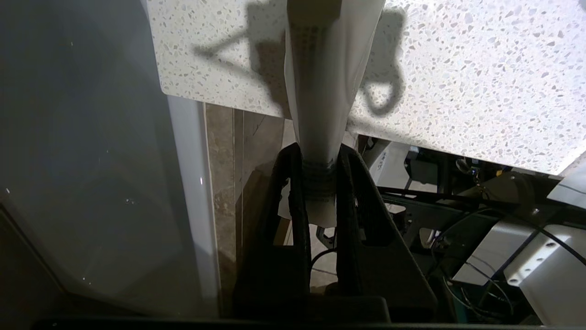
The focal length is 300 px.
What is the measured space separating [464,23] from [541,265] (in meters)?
0.391

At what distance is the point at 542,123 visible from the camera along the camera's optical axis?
248 millimetres

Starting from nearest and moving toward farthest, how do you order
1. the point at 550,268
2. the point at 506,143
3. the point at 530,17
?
1. the point at 530,17
2. the point at 506,143
3. the point at 550,268

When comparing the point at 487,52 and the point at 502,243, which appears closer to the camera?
the point at 487,52

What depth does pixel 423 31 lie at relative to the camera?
0.226 meters

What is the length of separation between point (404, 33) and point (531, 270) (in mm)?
416

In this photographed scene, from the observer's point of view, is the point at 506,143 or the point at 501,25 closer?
the point at 501,25

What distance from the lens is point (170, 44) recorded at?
27.3 cm

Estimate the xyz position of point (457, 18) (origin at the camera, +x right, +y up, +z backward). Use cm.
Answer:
(12.0, 11.1, -21.9)

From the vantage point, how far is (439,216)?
421 millimetres

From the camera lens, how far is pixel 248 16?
0.800 ft

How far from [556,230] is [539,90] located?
28.3 cm

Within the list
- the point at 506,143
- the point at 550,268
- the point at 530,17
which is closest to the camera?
the point at 530,17

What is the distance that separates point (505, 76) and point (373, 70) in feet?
0.329

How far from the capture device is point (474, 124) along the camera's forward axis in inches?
10.26

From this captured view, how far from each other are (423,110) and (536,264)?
342mm

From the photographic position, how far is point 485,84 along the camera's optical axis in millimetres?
239

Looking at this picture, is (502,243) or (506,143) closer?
(506,143)

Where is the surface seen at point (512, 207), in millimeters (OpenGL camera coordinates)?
(305, -54, -419)

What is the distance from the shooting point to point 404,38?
0.757 feet

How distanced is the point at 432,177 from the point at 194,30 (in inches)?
38.23

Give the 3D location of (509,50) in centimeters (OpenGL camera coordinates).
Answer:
(16.1, 8.8, -22.3)

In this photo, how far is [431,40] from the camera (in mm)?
228
